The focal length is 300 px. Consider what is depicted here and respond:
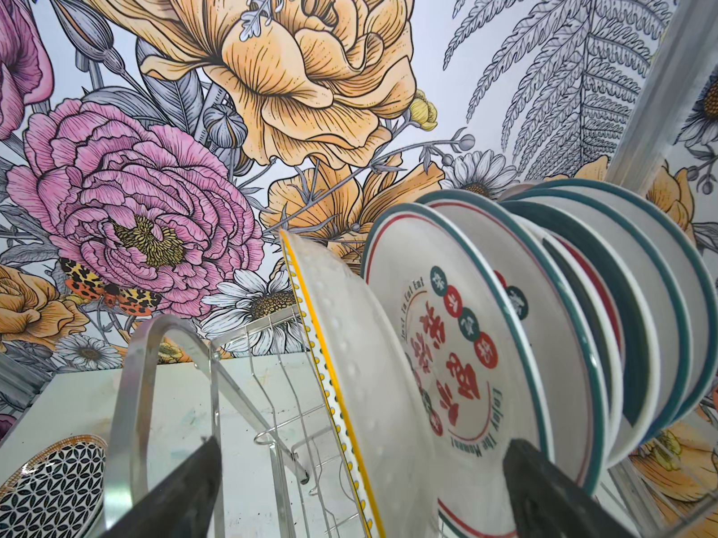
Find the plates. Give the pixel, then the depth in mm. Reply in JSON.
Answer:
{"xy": [594, 303], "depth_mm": 138}

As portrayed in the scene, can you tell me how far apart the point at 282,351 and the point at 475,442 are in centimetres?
55.8

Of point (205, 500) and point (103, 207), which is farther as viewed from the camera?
point (103, 207)

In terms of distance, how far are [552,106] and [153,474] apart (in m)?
0.821

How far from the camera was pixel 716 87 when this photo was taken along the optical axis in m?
0.330

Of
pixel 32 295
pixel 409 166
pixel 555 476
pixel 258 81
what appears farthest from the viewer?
pixel 32 295

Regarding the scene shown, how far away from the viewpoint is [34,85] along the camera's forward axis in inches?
14.43

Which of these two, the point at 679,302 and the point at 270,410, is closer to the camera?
the point at 679,302

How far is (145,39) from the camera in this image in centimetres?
34.5

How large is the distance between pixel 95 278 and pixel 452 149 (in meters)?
0.627

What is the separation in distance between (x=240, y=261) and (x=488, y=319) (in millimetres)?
460

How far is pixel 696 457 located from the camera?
369mm

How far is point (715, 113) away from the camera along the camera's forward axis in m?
0.332

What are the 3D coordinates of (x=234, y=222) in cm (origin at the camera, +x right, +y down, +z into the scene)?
(-19.5, -6.6, 47.8)

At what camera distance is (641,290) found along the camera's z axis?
14.6cm

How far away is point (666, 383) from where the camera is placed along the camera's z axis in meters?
0.145

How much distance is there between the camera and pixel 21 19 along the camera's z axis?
1.094ft

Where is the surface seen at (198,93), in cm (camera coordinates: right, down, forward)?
(-19.2, -19.6, 37.6)
